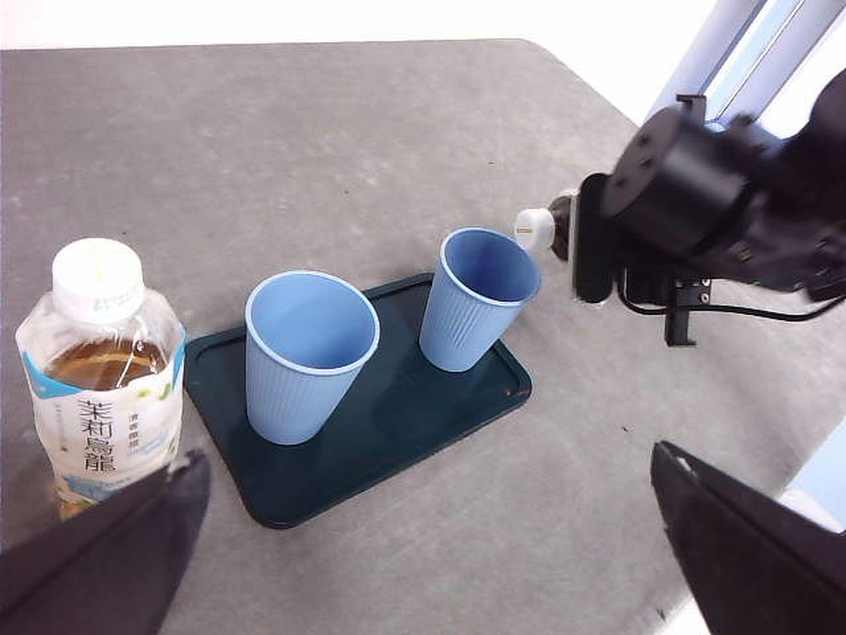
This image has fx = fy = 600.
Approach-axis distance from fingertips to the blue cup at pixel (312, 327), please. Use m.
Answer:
0.291 meters
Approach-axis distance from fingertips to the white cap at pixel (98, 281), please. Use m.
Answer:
0.112 meters
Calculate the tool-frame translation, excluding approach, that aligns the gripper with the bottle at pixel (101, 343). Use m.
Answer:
0.133 meters left, then 0.022 meters down
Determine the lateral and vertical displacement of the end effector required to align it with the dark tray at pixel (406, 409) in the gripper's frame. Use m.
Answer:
0.023 meters left, then 0.170 meters down
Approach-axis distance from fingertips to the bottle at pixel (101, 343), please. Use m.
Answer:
0.117 meters
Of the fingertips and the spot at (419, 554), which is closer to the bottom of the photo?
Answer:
The spot at (419, 554)
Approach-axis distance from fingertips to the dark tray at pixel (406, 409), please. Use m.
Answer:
0.327 meters
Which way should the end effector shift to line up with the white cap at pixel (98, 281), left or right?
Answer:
Left
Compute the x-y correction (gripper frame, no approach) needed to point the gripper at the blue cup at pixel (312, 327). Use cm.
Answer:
8.6 centimeters left, then 8.4 centimeters down
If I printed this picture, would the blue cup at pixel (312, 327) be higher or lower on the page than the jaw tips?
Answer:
Higher
